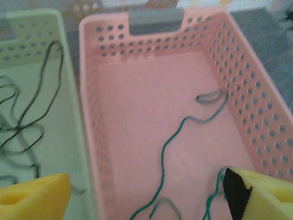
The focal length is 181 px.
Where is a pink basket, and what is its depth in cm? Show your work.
Location: (87, 91)
Edge pixels: (84, 121), (287, 107)
Size in the image = √((287 − 84)² + (121 − 107)²) = 203 px
True size ≈ 21.4 cm
Distance = focal length × true size / size in the image = 181 × 21.4 / 203 = 19.1 cm
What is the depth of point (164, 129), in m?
0.258
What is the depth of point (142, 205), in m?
0.216
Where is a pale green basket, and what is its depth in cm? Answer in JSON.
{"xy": [69, 119], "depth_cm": 25.3}
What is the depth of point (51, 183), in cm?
7.8
